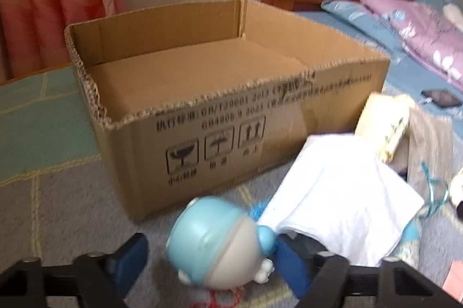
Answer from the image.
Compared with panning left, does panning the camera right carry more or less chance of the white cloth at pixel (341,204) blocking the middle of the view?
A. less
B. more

B. more

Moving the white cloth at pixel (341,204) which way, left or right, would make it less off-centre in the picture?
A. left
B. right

A. left

